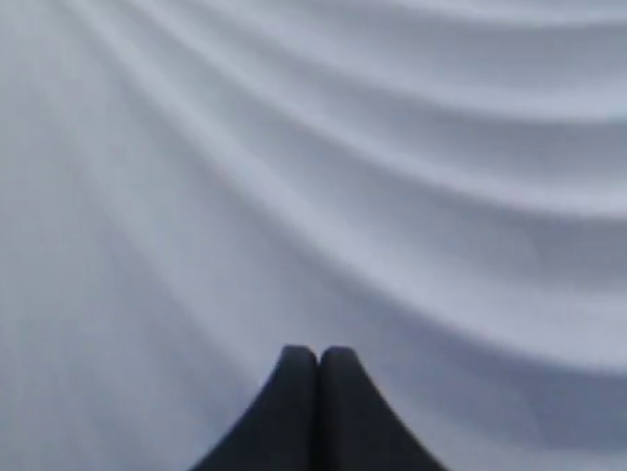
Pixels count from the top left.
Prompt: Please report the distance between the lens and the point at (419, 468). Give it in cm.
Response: 8.1 centimetres

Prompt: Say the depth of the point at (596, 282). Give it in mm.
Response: 1151 millimetres

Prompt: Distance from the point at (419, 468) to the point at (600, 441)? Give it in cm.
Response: 127.9 centimetres

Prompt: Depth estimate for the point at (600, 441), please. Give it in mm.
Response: 1213 millimetres

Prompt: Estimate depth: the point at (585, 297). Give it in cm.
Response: 115.9 centimetres

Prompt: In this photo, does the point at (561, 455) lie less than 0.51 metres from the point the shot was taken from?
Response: No

